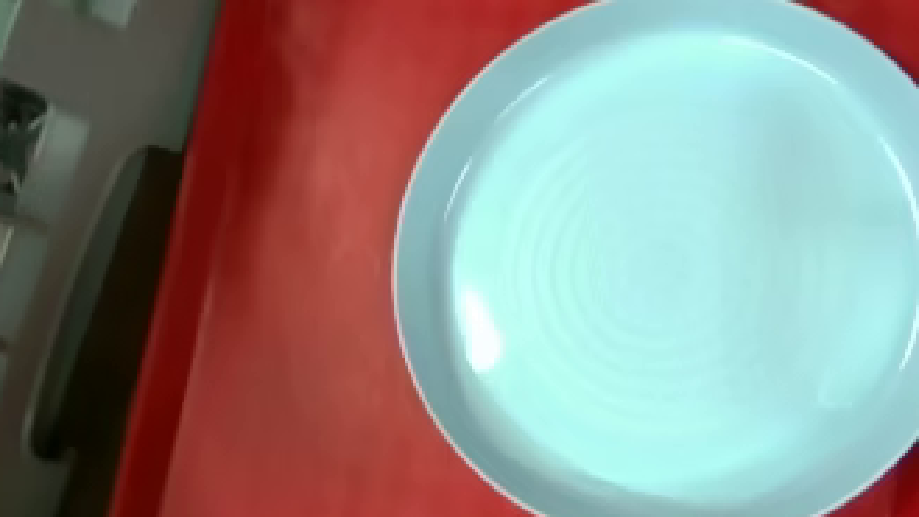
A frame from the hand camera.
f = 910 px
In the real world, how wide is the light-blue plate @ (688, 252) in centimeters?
18.6cm
